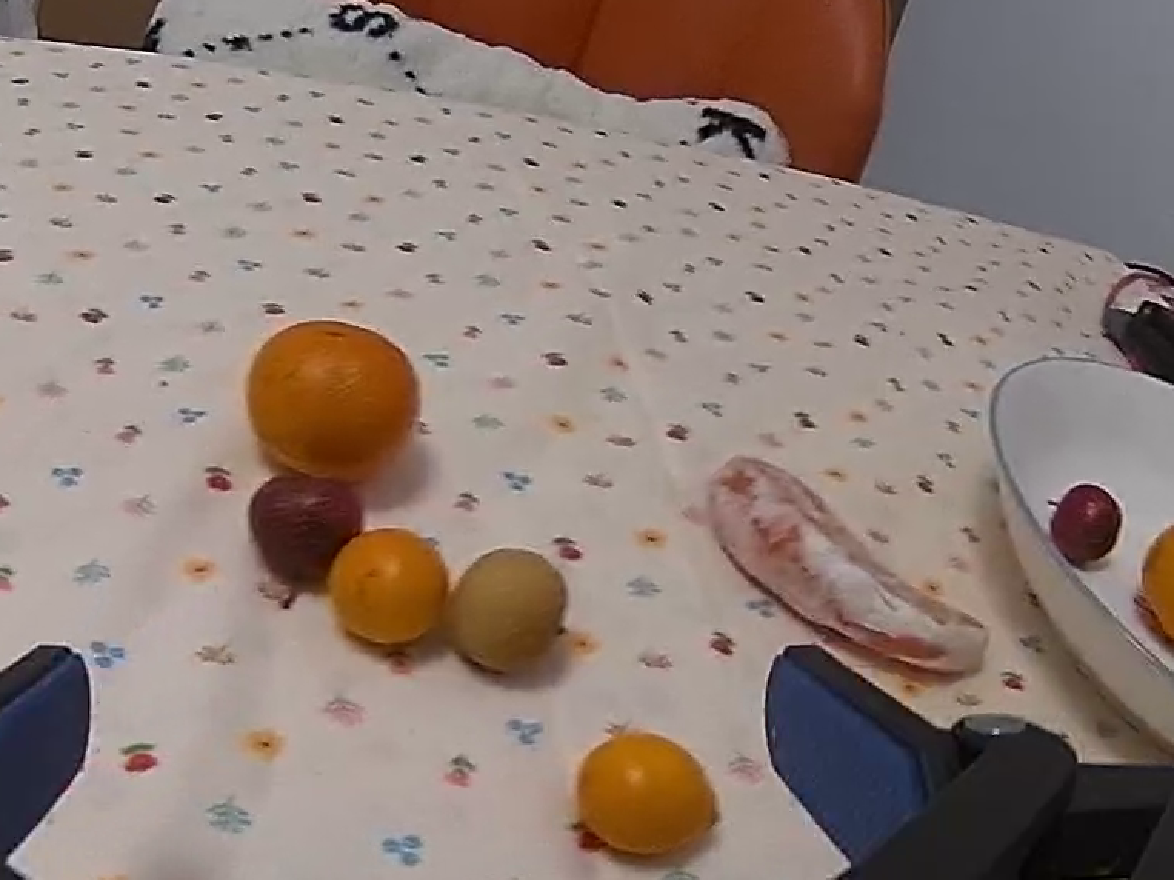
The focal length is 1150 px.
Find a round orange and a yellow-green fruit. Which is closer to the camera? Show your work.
Round orange: pixel (330, 391), depth ≈ 27.1 cm
Yellow-green fruit: pixel (508, 599), depth ≈ 23.9 cm
Compare the depths: 23.9 < 27.1
Closer: yellow-green fruit
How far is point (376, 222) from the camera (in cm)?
42.3
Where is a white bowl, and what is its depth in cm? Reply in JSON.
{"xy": [1167, 453], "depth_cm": 36.6}
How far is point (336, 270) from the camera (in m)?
0.385
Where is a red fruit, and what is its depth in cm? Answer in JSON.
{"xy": [1090, 516], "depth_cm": 31.3}
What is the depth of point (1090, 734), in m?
0.265
